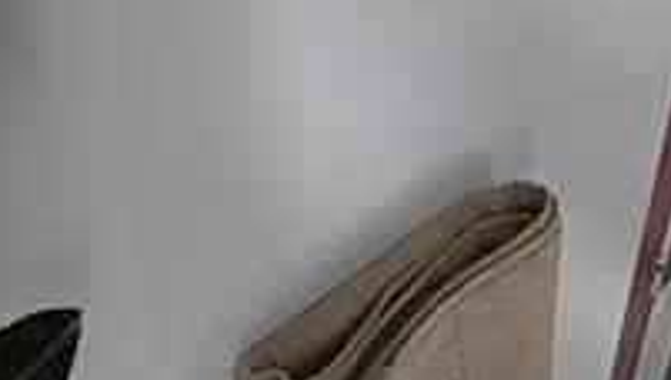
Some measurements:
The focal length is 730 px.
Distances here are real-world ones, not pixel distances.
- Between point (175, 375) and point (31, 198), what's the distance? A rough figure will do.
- My estimate is 11 cm.
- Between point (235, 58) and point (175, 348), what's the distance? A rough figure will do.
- My estimate is 12 cm.
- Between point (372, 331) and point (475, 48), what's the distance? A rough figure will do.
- My estimate is 15 cm.
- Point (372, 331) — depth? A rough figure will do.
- About 35 cm from the camera.
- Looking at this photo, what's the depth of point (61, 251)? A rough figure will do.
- 24 cm from the camera.
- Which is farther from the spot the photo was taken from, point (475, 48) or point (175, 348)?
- Point (475, 48) is further.
